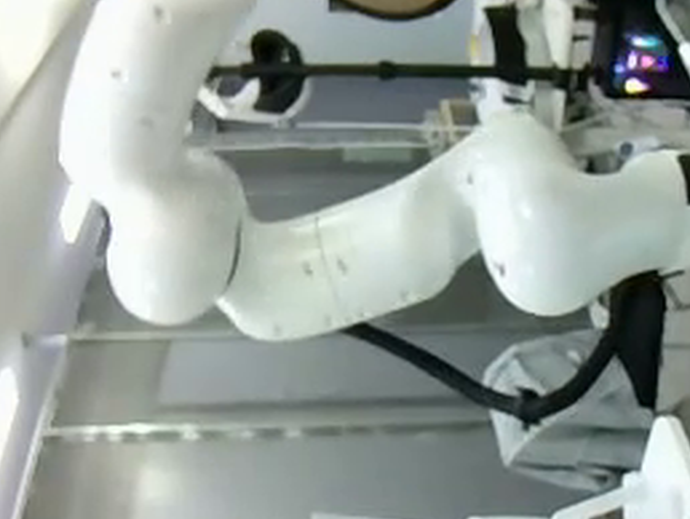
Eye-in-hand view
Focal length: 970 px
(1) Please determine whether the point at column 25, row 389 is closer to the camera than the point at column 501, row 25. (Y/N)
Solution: N.
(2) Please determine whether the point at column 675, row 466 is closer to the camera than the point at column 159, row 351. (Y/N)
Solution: Y.
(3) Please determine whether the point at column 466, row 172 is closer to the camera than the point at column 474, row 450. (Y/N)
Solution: Y.
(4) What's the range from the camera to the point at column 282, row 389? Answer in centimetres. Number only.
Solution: 383
